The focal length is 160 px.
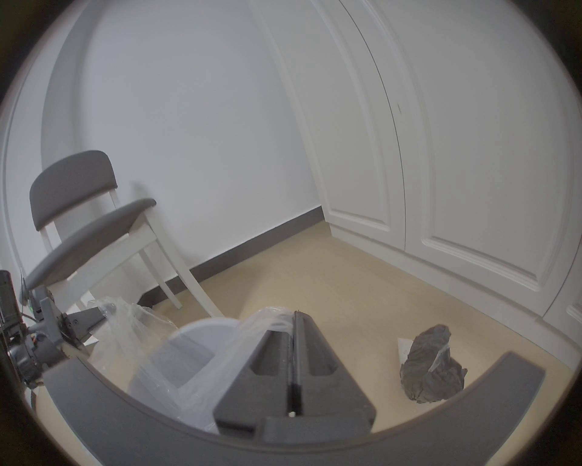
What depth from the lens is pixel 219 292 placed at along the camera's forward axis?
632mm

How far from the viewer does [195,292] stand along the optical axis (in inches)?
14.02

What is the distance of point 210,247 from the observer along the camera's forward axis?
73.9cm

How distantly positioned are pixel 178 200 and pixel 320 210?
0.759m

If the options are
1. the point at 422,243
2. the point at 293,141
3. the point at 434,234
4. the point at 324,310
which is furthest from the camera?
the point at 293,141

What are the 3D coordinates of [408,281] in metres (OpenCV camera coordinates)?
(0.338, 0.138, 0.377)

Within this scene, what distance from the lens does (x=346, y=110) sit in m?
0.331

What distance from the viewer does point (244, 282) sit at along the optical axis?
2.115ft

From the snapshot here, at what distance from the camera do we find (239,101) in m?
0.596

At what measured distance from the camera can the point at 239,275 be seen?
2.312 feet

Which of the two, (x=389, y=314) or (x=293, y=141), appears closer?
(x=389, y=314)

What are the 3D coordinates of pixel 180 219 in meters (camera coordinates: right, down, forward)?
(-0.520, -0.067, 0.646)

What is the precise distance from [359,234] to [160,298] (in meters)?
1.045

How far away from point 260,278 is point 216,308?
0.845 feet

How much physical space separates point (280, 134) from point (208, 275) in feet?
2.700

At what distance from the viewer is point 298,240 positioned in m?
0.830

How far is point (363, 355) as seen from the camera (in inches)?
10.36

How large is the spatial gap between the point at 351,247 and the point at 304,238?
0.897 ft

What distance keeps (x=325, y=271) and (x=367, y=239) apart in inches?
7.49

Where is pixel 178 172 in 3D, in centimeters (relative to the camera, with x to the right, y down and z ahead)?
(-50.9, -27.4, 59.0)

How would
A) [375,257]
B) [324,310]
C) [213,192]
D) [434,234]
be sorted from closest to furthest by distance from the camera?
[434,234] < [324,310] < [375,257] < [213,192]

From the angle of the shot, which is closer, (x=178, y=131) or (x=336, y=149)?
(x=336, y=149)

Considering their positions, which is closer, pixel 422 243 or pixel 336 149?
pixel 422 243
